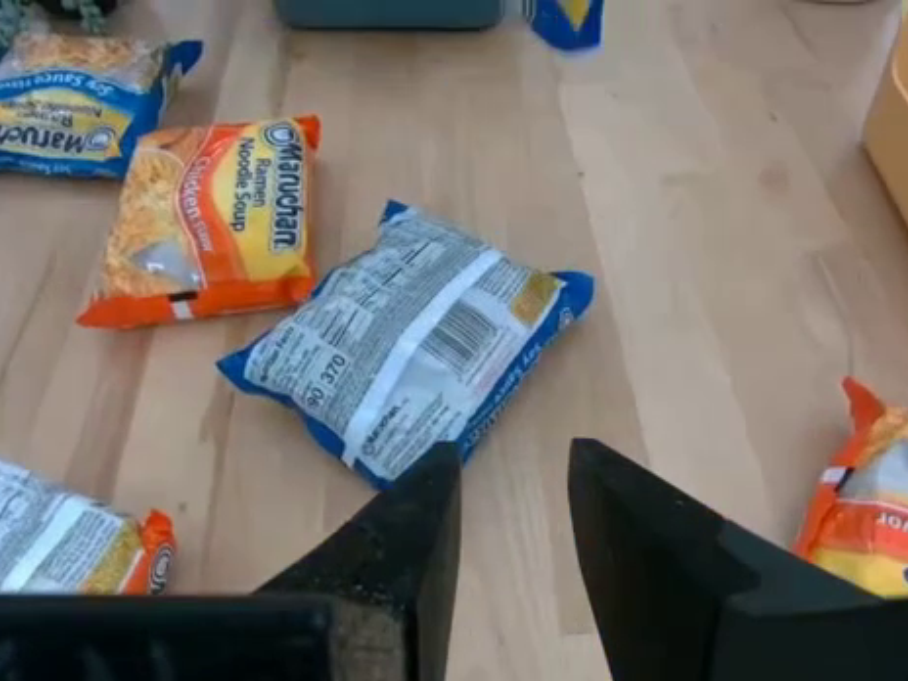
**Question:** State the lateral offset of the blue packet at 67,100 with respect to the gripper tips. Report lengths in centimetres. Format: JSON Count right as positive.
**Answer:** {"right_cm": -24.9}

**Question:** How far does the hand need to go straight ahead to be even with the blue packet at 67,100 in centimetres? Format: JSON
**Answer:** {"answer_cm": 32.4}

